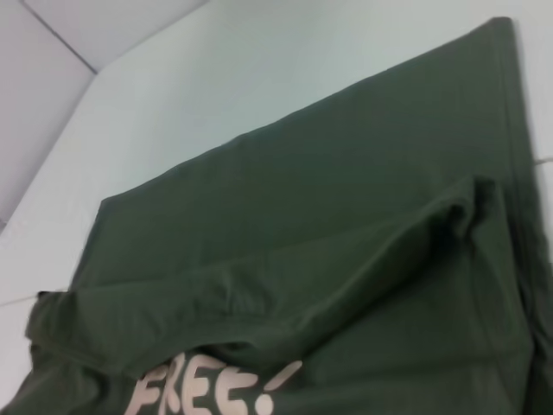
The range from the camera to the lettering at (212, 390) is 35.7cm.
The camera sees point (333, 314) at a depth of 33.6cm.
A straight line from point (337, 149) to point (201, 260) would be 16.4cm long.
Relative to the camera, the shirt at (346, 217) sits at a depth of 41.0cm.
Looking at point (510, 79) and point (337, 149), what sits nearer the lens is point (510, 79).
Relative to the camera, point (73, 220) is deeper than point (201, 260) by 24.4cm.
